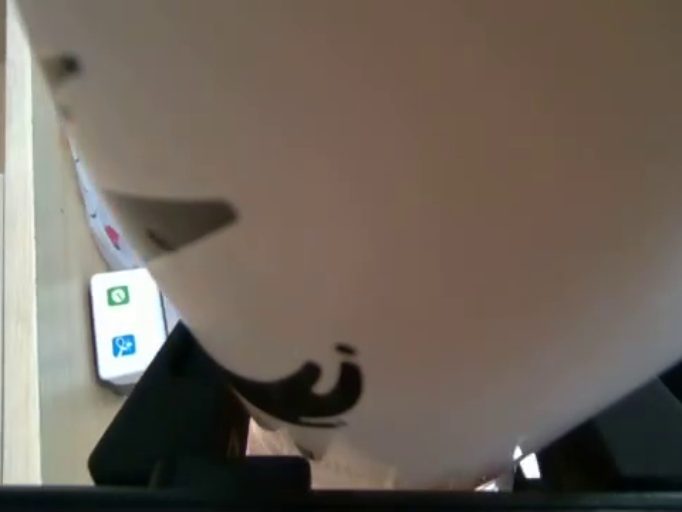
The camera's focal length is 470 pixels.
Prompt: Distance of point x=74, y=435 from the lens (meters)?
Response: 0.311 m

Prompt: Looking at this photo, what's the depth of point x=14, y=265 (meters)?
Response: 0.303 m

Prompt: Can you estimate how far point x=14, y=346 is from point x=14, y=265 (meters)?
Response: 0.055 m

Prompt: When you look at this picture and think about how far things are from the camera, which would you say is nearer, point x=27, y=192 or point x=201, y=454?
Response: Point x=201, y=454

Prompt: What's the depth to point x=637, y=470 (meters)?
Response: 0.065 m

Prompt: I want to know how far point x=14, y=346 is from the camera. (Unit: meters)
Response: 0.281 m

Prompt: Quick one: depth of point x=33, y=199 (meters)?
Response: 0.330 m

